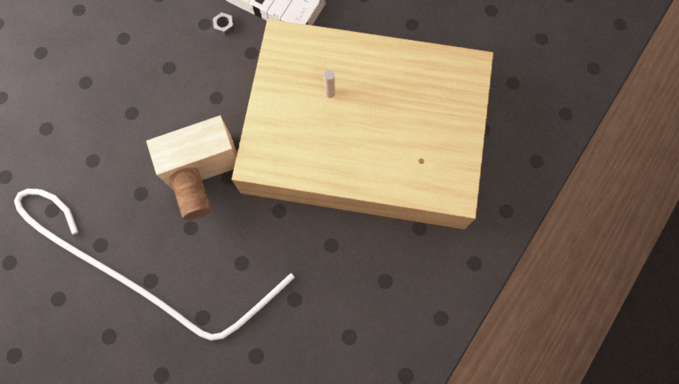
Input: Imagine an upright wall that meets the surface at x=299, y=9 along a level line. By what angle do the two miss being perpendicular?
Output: 0 degrees.
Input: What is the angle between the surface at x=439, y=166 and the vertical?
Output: 90 degrees.
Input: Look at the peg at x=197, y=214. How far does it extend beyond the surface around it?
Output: 4.0 cm.
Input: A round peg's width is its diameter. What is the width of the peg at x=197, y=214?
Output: 2.6 cm.
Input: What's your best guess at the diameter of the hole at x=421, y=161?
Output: 0.5 cm.
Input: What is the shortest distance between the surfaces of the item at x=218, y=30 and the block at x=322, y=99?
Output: 4.3 cm.
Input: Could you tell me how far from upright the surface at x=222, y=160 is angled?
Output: 0 degrees.
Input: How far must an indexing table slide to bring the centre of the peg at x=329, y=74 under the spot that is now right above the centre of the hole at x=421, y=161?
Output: 10.4 cm.
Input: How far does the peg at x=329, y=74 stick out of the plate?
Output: 3.8 cm.
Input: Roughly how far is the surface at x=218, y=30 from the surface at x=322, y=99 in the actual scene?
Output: 14.7 cm.
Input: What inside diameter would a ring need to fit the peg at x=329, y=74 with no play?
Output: 0.9 cm.
